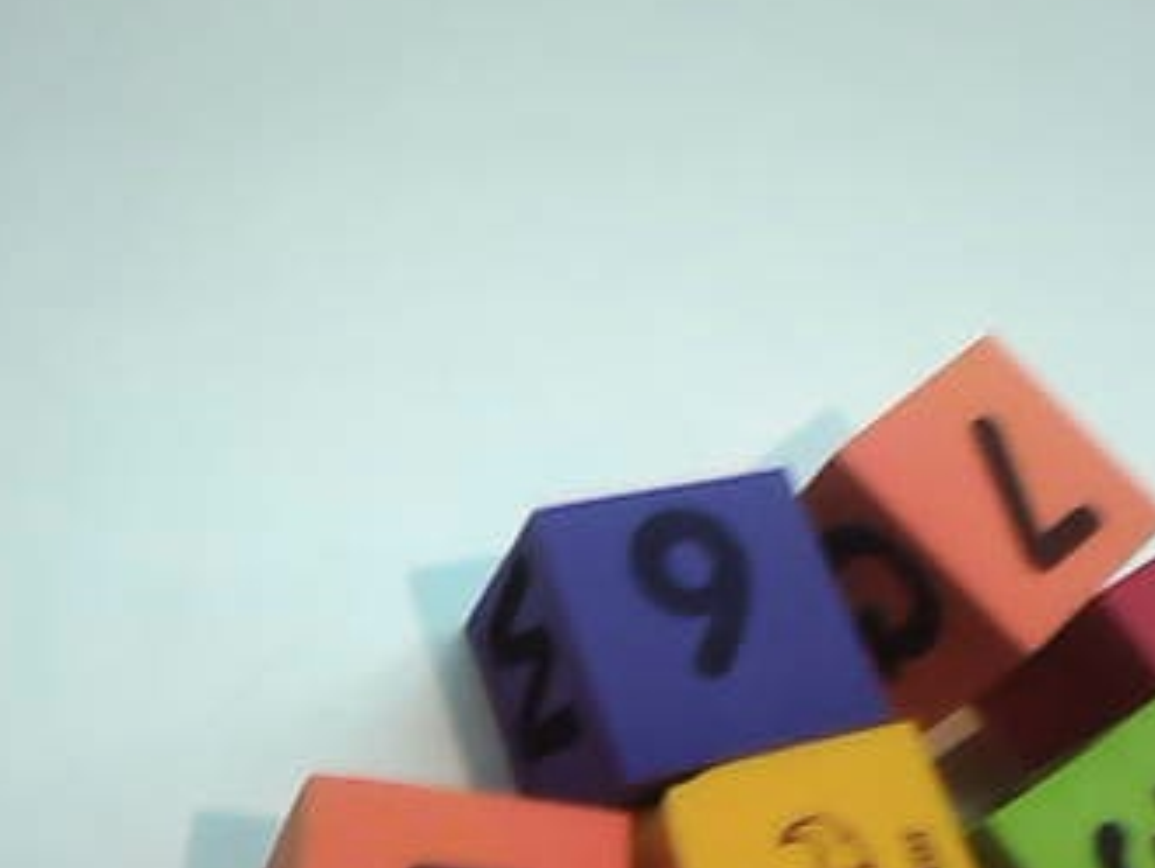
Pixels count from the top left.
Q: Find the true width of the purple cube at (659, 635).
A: Around 6.7 centimetres
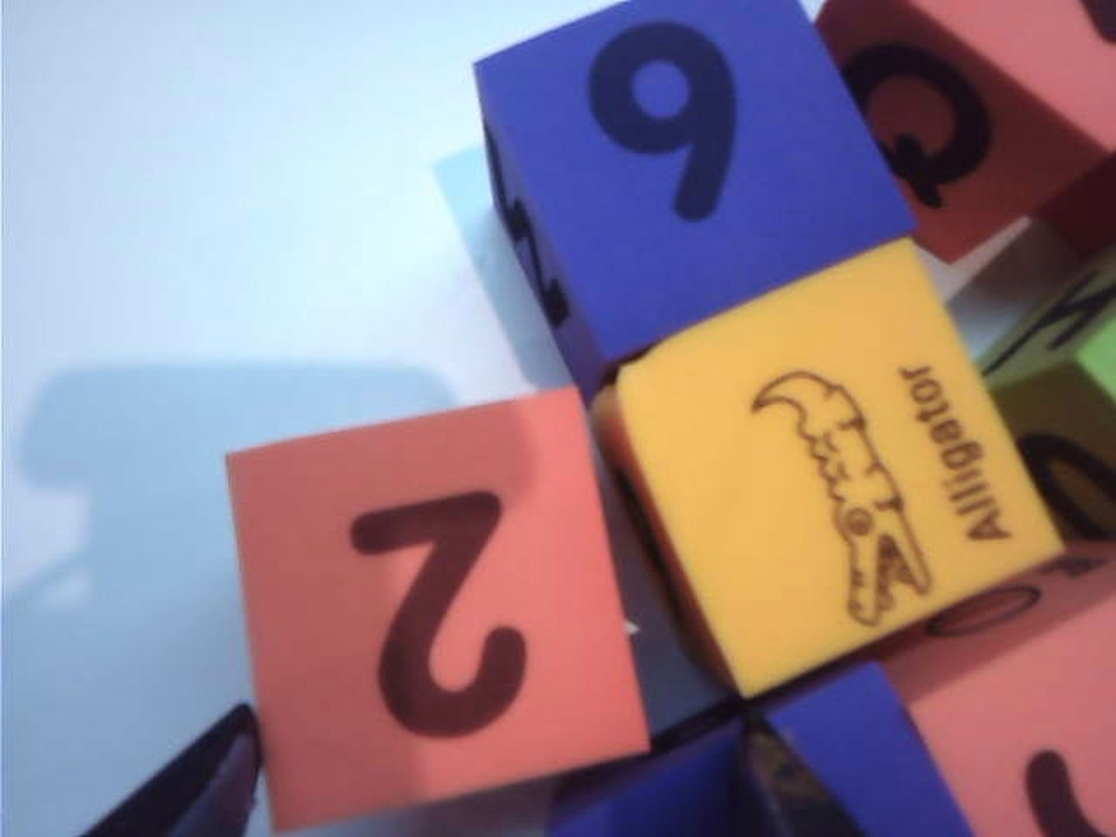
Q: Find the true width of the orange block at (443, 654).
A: Around 4.8 centimetres
